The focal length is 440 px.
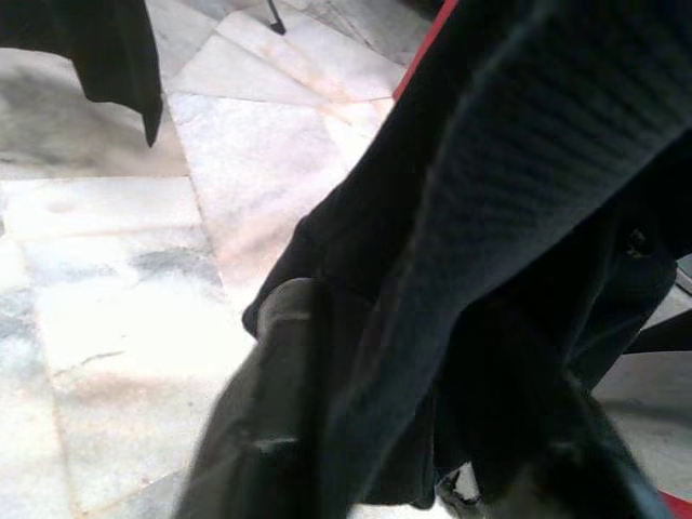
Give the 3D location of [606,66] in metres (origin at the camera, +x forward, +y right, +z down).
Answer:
(0.062, 0.037, -0.028)

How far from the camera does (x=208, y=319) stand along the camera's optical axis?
2.399 feet

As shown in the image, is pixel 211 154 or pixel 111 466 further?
pixel 211 154

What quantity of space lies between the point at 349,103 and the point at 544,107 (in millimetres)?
1061

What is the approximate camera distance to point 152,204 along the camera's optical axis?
2.652ft

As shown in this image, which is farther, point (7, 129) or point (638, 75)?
point (7, 129)

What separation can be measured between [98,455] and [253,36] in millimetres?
976

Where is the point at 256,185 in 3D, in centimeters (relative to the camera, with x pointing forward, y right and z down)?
(88.5, -18.6, -15.3)

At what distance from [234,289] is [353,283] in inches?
27.59

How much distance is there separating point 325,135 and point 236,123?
0.653ft

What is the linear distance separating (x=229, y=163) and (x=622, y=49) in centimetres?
89.5

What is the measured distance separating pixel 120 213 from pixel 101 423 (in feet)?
1.189

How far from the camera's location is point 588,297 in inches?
3.56

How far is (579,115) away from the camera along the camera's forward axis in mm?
66

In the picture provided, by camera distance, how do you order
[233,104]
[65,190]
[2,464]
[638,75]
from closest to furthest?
[638,75]
[2,464]
[65,190]
[233,104]

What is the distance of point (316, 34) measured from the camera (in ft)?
3.800

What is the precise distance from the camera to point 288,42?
3.653ft

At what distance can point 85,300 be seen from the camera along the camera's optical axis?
69.5 centimetres

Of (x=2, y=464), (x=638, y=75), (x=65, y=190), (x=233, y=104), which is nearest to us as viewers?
(x=638, y=75)

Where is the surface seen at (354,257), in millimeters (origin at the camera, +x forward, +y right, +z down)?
(100, 1, -1)

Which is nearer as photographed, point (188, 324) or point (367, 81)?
point (188, 324)

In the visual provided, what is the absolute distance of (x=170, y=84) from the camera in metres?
0.949

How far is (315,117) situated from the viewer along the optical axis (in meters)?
1.012
